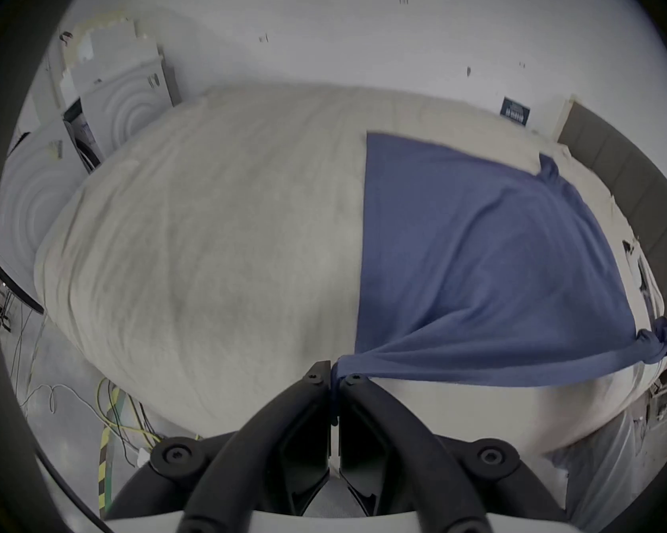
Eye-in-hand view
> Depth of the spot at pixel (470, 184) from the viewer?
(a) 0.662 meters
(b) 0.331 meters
(b)
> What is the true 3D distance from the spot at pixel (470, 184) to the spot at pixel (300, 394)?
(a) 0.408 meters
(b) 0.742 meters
(a)
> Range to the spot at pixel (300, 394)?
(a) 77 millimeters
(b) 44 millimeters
(a)
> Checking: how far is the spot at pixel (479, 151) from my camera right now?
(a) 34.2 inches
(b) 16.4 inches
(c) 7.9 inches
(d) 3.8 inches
(b)
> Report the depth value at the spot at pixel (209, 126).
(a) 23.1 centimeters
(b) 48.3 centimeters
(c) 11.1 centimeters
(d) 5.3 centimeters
(b)
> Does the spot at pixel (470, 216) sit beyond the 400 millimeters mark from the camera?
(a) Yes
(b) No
(b)
